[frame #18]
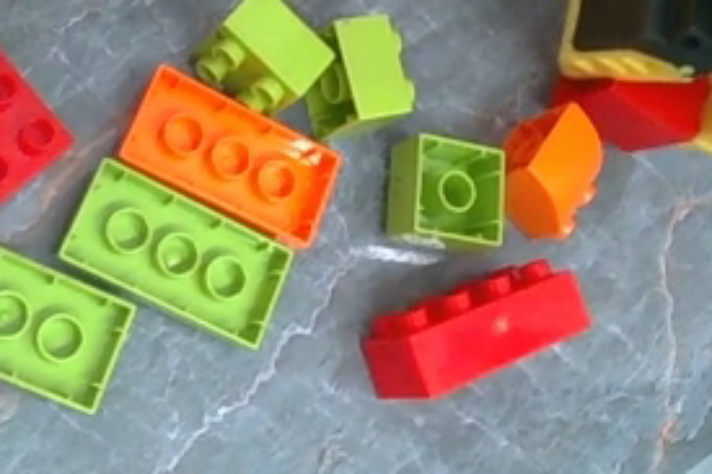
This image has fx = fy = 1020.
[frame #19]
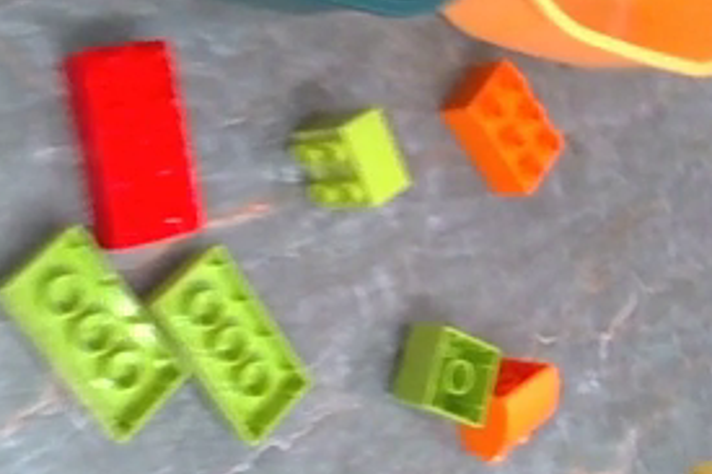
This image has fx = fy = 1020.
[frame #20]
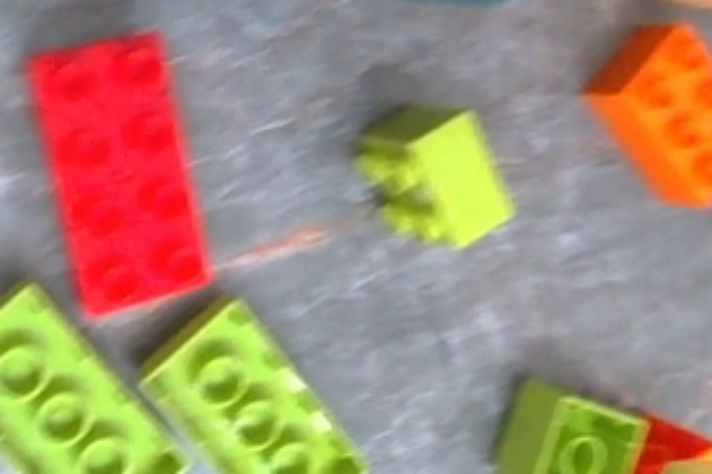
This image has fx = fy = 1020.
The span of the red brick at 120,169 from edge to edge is 3.3 centimeters.
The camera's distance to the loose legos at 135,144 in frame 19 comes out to 32.3 centimeters.
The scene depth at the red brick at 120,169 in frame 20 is 24.2 centimeters.
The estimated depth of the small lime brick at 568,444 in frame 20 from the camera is 29.0 centimeters.
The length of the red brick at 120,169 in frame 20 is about 6.3 centimeters.
